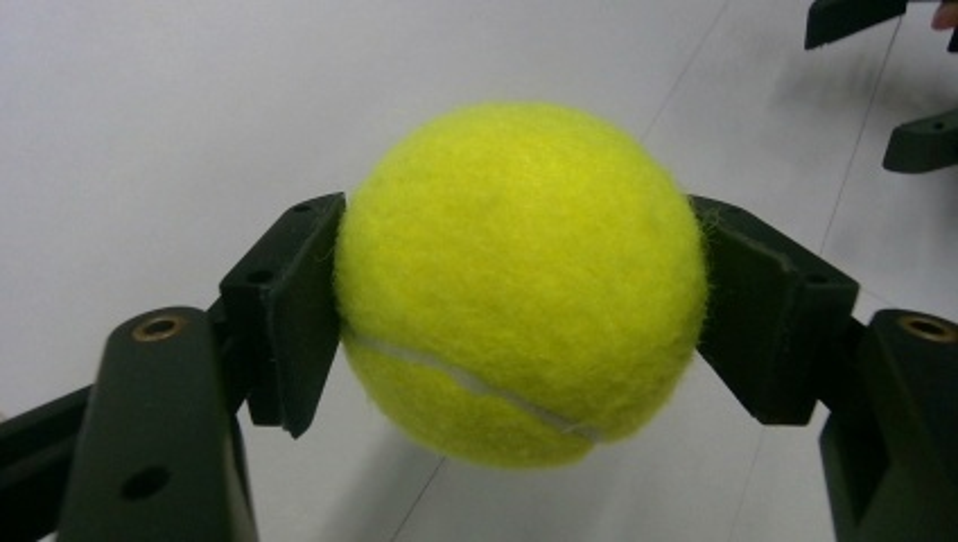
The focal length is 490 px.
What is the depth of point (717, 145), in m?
0.24
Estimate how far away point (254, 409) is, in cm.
8.2
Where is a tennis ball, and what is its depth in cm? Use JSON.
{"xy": [520, 260], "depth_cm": 7.7}
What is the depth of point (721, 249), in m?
0.09
